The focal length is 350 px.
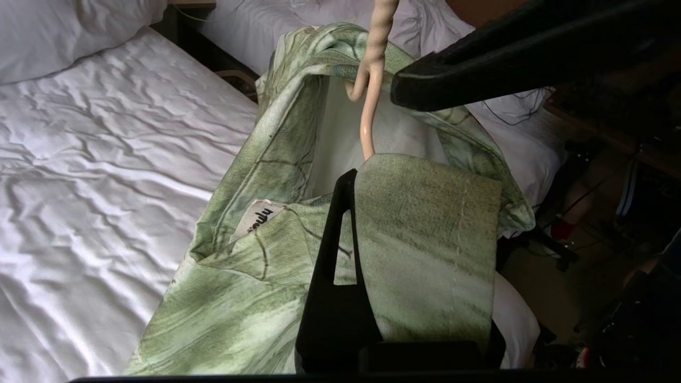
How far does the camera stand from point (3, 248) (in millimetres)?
431

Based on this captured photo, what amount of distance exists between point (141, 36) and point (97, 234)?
0.685m

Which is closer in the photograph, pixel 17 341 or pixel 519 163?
pixel 17 341

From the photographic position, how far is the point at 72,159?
561 millimetres

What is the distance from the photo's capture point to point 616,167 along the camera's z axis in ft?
3.693

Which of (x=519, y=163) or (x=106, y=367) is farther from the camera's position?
(x=519, y=163)

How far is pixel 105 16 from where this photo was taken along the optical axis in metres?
0.789

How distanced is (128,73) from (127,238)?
0.487 m

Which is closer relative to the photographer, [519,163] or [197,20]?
[519,163]

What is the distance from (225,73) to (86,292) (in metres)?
1.257

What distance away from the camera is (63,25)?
2.274ft

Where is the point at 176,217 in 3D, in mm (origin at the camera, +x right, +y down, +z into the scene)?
(-258, 35, 534)

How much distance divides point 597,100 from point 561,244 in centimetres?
77.1

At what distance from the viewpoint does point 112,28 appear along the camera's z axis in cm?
81.1

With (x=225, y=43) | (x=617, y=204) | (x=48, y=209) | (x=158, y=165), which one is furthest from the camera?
(x=225, y=43)

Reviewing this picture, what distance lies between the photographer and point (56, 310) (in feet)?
1.308

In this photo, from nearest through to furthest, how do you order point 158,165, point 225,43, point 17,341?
point 17,341 → point 158,165 → point 225,43

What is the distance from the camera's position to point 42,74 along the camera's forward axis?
0.694 m

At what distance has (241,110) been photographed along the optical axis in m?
0.804

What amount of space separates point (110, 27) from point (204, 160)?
1.548ft

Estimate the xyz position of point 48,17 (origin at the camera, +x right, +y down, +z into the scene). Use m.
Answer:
(-0.576, -0.352, 0.670)

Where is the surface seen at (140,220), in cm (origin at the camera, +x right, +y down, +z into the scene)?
(-30.2, 3.7, 51.4)

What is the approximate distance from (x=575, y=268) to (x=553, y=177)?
634 mm
